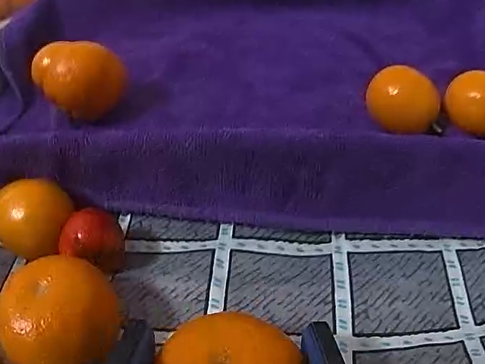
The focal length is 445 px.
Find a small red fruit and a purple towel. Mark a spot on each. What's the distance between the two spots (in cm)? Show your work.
Small red fruit: pixel (91, 238), depth ≈ 14.8 cm
Purple towel: pixel (256, 133), depth ≈ 14.6 cm
Gap across the image ≈ 6.7 cm
Depth gap = 14.8 − 14.6 = 0.2 cm
Total distance = √(gap across the image² + depth gap²) = √(6.7² + 0.2²) = 6.7 cm
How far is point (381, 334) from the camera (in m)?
0.13
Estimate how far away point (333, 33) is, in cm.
26.5
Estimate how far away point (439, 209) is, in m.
0.15
